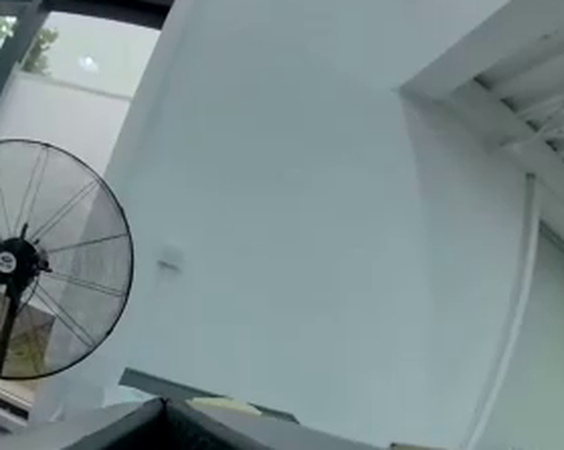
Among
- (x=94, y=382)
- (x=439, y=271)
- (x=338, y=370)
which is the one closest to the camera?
(x=94, y=382)

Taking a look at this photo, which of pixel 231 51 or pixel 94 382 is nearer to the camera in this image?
pixel 94 382

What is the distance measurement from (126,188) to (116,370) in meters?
0.768

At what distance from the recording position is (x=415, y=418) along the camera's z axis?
4.813 feet

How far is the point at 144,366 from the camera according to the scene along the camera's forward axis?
106.8 centimetres

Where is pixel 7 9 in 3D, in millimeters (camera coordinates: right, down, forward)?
(-1624, -1538, 1255)

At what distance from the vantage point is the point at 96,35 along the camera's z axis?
4.820 ft

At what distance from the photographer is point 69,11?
4.645 feet

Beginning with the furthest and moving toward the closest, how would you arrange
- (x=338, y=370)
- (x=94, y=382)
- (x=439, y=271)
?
1. (x=439, y=271)
2. (x=338, y=370)
3. (x=94, y=382)

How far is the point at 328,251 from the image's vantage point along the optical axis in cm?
136.5

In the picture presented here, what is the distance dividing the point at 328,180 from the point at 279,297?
0.548 meters

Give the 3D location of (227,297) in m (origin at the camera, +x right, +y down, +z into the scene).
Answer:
(-0.210, 0.293, 1.206)

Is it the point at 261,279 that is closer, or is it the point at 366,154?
the point at 261,279

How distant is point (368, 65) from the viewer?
1.564m

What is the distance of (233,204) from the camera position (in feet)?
4.116

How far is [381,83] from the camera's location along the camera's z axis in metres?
1.572

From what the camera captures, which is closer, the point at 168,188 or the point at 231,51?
the point at 168,188

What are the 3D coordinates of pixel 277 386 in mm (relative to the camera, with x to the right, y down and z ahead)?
(15, 684, 1235)

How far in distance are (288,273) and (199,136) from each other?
2.247 feet

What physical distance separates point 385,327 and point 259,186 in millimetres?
861

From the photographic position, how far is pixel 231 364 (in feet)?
3.878

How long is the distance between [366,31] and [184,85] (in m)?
1.040

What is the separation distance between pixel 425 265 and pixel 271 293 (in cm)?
79.8
